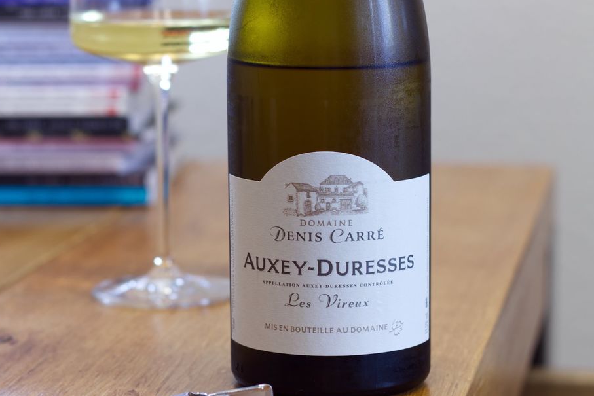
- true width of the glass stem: 0.7 centimetres
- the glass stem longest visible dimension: 12.3 centimetres
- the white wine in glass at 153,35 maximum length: 8.6 centimetres
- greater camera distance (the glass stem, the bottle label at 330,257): the glass stem
